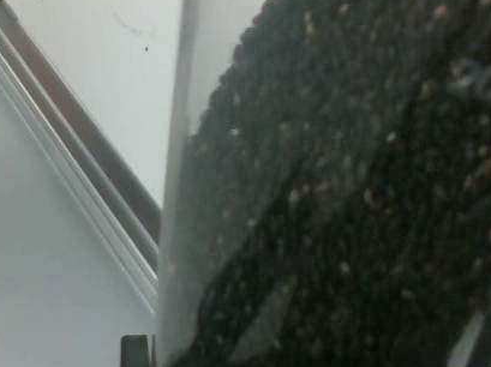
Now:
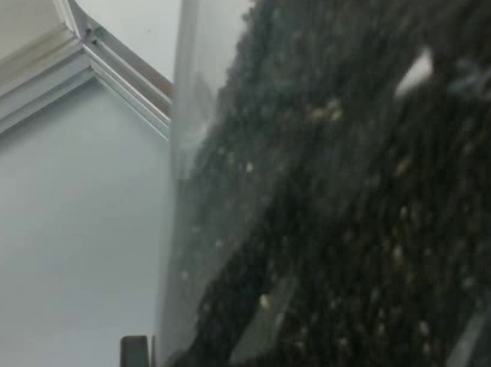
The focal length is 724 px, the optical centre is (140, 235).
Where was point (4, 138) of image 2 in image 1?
out of view
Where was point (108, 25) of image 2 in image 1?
out of view
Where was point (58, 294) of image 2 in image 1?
out of view
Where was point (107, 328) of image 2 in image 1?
out of view
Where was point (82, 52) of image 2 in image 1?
out of view
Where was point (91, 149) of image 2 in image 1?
out of view
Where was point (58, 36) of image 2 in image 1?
out of view
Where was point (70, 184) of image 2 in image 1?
out of view
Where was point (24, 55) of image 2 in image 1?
out of view
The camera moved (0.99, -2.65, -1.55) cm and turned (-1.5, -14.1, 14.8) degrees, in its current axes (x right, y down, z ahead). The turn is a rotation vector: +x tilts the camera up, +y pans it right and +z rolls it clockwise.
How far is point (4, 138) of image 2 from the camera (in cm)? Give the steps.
Same point in image 1: out of view, so can't triangulate
Depth by eye ~ 91.9 cm
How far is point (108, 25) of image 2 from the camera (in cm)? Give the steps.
Same point in image 1: out of view, so can't triangulate
Depth by eye ~ 68.2 cm
